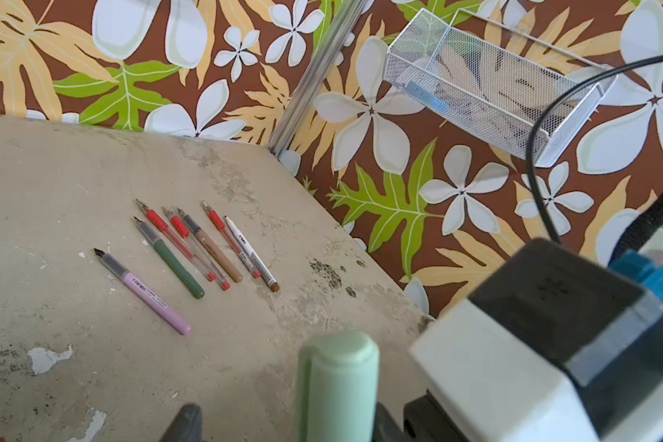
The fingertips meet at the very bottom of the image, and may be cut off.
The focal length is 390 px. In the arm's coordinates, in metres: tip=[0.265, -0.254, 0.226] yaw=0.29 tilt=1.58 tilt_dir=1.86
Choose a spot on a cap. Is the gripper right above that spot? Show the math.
Cap: pixel (336, 393)
Spot straight below the gripper: (282, 427)
Gap right in the picture ≈ -0.002 m
Gap up in the picture ≈ -0.010 m (measured in the arm's xy plane; from this camera angle, the point appears above the landing spot)
Picture right, in the arm's axes = (cos(yaw), sin(yaw)) = (cos(0.29), sin(0.29)) = (0.958, 0.286)
Picture up, in the arm's axes = (-sin(yaw), cos(yaw)) = (-0.286, 0.958)
Move = gap right × picture right + gap up × picture up = -0.002 × (0.958, 0.286) + (-0.010) × (-0.286, 0.958) = (0.001, -0.010) m
Goal = tip + move = (0.265, -0.254) + (0.001, -0.010) = (0.266, -0.264) m
Distance to move = √(0.001² + (-0.010)²) = 0.010 m
Lined up (within 0.02 m)? 0.010 < 0.02, so yes
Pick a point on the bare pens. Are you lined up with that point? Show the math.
Bare pens: pixel (193, 245)
Spot straight below the gripper: (282, 427)
Gap right in the picture ≈ -0.015 m
Gap up in the picture ≈ 0.342 m
Picture right, in the arm's axes = (cos(yaw), sin(yaw)) = (cos(0.29), sin(0.29)) = (0.958, 0.286)
Picture up, in the arm's axes = (-sin(yaw), cos(yaw)) = (-0.286, 0.958)
Move = gap right × picture right + gap up × picture up = -0.015 × (0.958, 0.286) + 0.342 × (-0.286, 0.958) = (-0.112, 0.323) m
Goal = tip + move = (0.265, -0.254) + (-0.112, 0.323) = (0.153, 0.069) m
Distance to move = √((-0.112)² + 0.323²) = 0.342 m
Lined up (within 0.02 m)? 0.342 ≥ 0.02, so no
